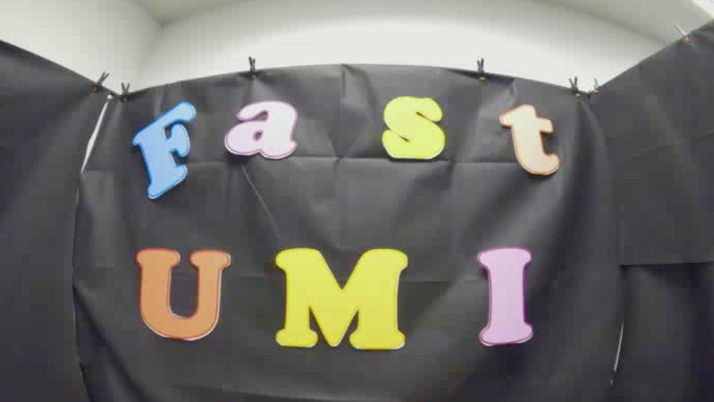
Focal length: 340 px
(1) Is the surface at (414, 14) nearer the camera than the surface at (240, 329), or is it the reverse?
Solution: The surface at (240, 329).
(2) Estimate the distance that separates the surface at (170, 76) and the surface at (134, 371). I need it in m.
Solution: 1.48m.
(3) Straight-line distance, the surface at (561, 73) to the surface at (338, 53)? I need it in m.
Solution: 1.00m.
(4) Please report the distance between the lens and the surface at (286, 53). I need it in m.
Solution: 1.33m.
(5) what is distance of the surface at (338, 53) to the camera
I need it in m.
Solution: 1.30m.
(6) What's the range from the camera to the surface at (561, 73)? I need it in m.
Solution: 1.23m.
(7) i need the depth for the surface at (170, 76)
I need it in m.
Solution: 1.37m.
